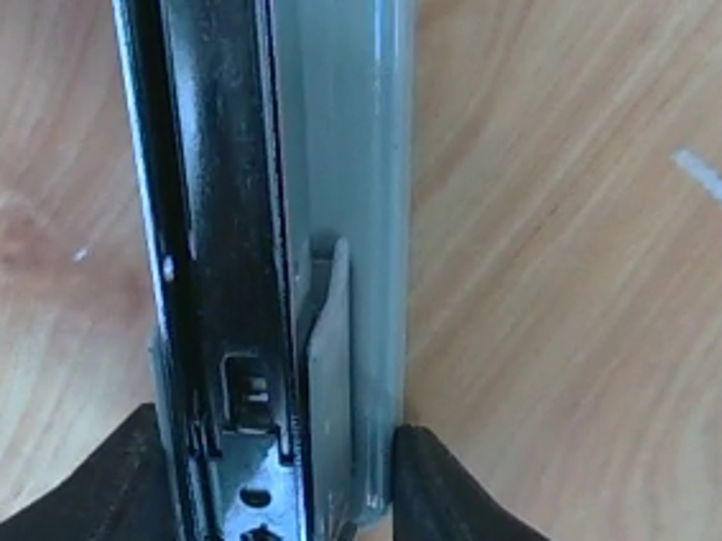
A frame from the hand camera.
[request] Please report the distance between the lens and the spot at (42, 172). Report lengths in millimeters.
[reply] 142 millimeters
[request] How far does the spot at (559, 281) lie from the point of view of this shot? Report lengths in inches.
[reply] 5.3 inches
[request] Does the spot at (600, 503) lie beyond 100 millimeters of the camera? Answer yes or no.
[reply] Yes
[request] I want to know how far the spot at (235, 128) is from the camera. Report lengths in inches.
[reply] 4.0 inches
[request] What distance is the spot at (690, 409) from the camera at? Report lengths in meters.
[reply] 0.141 meters
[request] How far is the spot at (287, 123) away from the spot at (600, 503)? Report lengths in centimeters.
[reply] 8.2 centimeters
